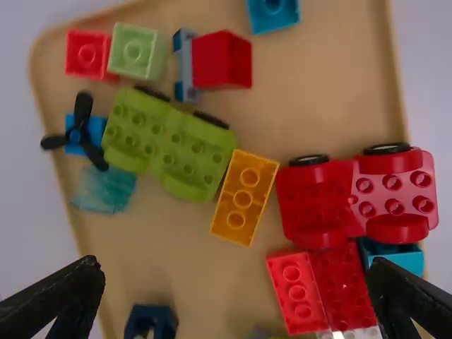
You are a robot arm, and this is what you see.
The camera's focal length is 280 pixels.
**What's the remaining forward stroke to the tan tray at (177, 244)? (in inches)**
4.5 in

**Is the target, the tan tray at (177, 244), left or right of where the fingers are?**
Left

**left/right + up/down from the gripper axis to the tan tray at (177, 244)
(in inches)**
Left by 1.8 in; down by 3.4 in

